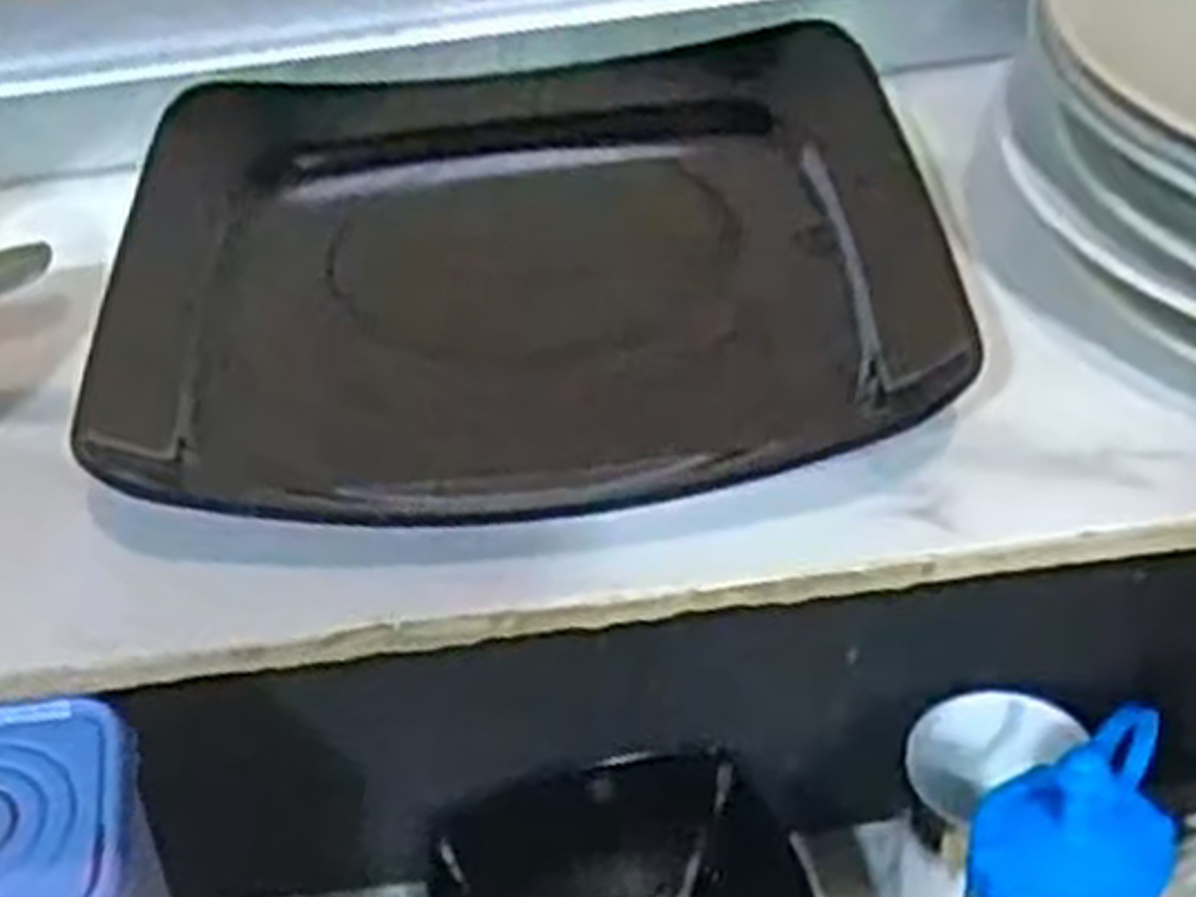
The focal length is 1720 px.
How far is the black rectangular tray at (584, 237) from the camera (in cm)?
48.6
